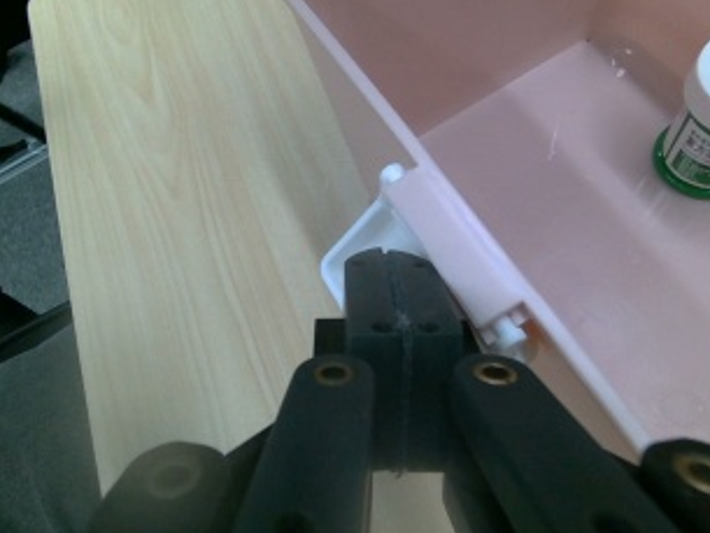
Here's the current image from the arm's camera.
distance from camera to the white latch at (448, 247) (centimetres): 9.4
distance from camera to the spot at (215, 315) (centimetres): 23.7
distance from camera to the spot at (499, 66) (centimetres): 23.3
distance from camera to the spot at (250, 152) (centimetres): 26.9
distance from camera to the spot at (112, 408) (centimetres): 23.1
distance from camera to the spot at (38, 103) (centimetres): 132.5
